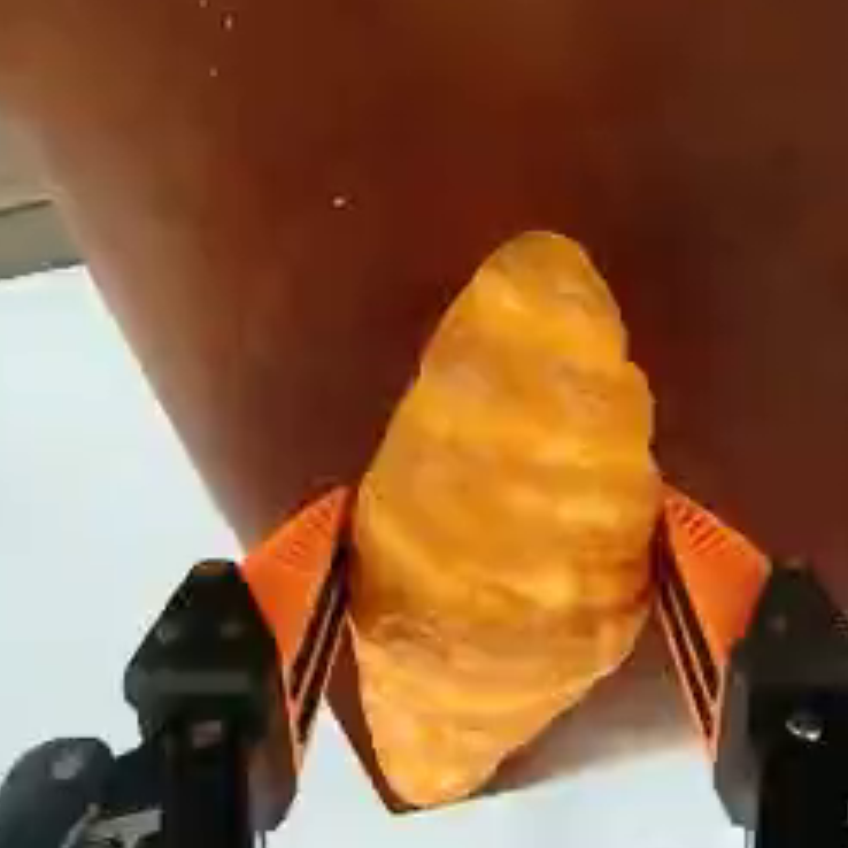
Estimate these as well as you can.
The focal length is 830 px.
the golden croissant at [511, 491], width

My estimate is 2.4 in.

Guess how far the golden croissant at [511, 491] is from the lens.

Looks like 6.3 in.

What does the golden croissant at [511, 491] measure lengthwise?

I'd put the golden croissant at [511, 491] at 4.5 in.

